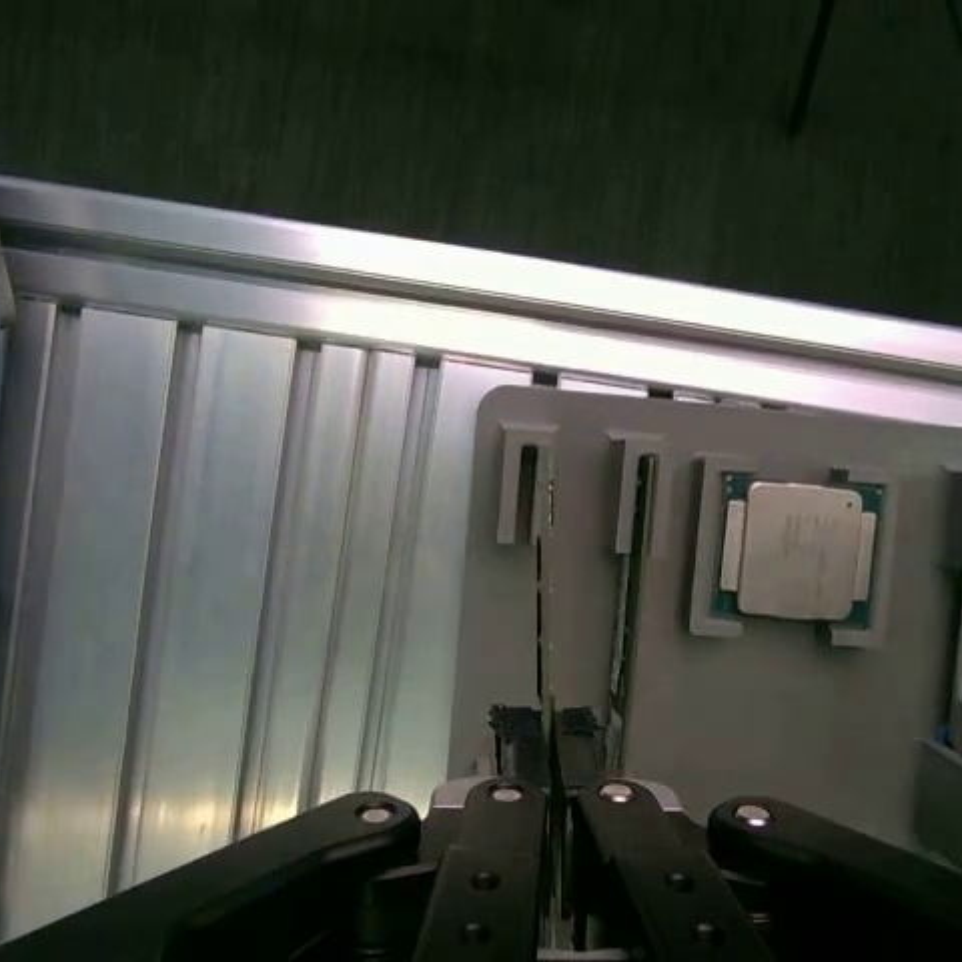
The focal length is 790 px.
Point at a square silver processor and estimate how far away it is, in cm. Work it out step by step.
Location: (800, 550)
Edge pixels: (795, 619), (805, 485)
Size in pixels = sqrt((805 - 795)**2 + (619 - 485)**2) = 134 px
True size ~ 4.3 cm
Distance from the camera = focal length * true size / size in pixels = 790 * 4.3 / 134 = 25.4 cm
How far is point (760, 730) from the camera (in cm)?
26.5
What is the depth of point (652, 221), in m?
1.099
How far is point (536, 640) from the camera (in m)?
0.260
